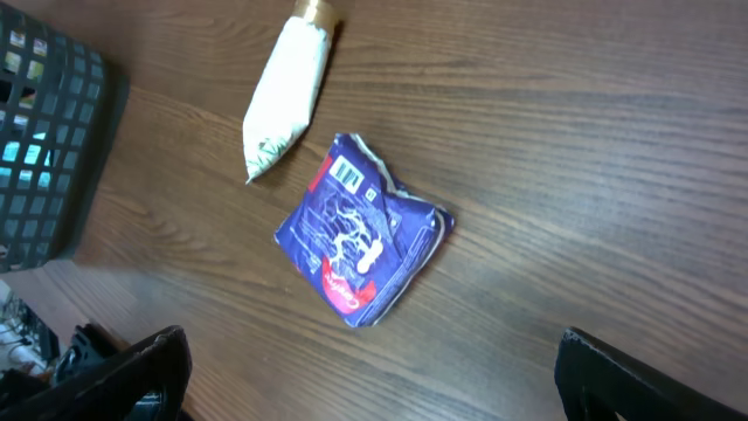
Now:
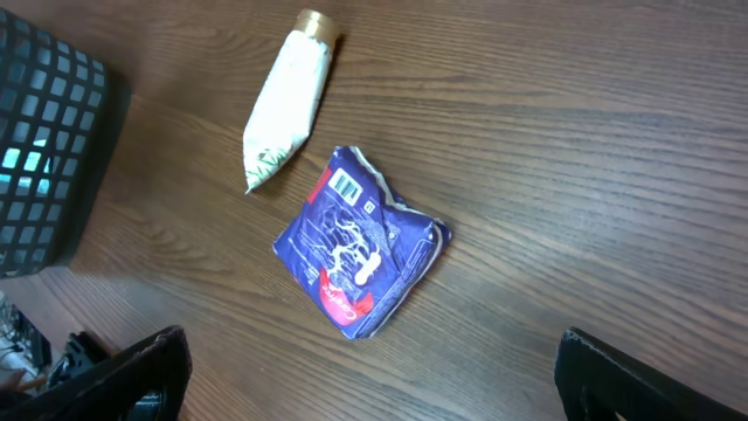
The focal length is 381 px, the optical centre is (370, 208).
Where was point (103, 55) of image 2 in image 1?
[100, 46]
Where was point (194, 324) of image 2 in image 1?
[197, 315]
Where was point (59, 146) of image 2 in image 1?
[59, 139]
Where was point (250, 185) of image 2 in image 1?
[251, 175]
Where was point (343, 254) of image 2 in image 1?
[344, 242]
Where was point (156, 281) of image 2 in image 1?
[158, 272]
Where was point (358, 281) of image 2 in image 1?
[360, 269]
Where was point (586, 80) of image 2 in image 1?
[590, 62]
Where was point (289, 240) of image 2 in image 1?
[290, 229]
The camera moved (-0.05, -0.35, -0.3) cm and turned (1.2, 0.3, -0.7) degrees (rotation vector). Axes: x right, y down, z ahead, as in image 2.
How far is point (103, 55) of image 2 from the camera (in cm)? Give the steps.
Same point in image 1: (100, 46)
Lens distortion: small
Without the rotation = (100, 46) rotated by (-1.2, -0.3, 0.7) degrees = (101, 51)
Shift in y = 51 - 55 = -4 px, too small to triangulate
Depth by eye ≈ 64.3 cm
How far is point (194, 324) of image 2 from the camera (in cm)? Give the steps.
Same point in image 1: (197, 315)
Lens distortion: small
Without the rotation = (197, 315) rotated by (-1.2, -0.3, 0.7) degrees = (192, 322)
Shift in x = 192 - 194 = -2 px, too small to triangulate
Depth by eye ≈ 47.6 cm
